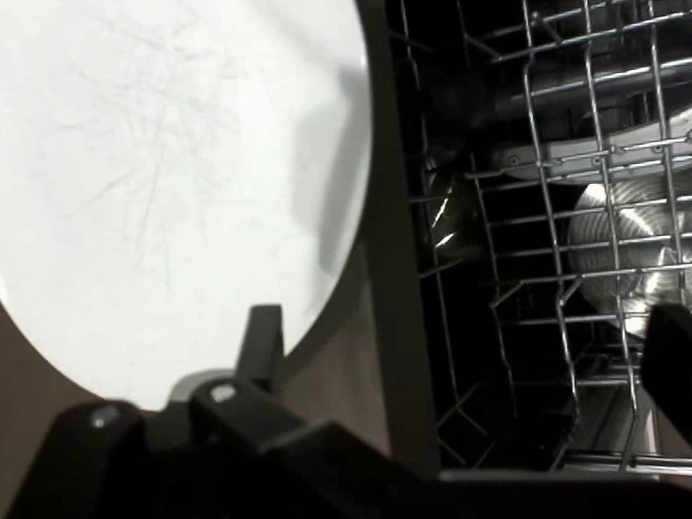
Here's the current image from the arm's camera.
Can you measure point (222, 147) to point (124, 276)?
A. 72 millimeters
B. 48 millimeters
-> A
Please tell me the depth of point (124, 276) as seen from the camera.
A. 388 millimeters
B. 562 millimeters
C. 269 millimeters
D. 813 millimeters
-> C
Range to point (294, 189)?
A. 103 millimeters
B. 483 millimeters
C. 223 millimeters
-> C
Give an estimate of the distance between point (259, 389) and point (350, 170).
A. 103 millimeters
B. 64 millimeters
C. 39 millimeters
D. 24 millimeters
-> A
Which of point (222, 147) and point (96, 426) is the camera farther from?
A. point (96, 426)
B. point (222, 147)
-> B
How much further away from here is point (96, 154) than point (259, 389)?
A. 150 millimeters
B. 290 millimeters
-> A
